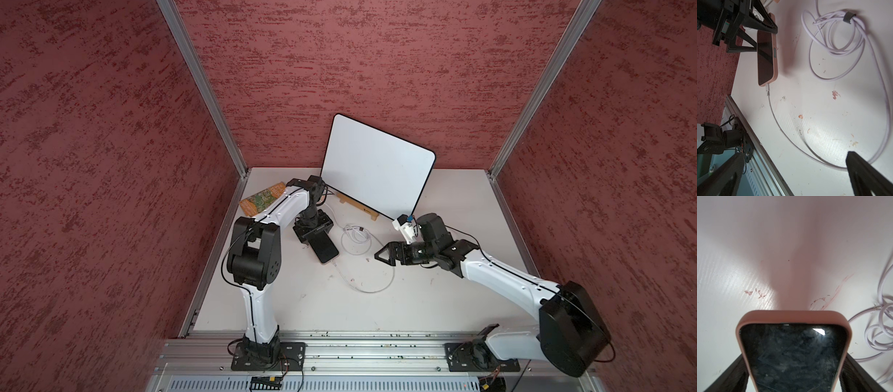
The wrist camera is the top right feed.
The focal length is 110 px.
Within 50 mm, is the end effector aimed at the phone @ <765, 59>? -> no
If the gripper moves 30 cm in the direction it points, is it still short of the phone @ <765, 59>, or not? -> no
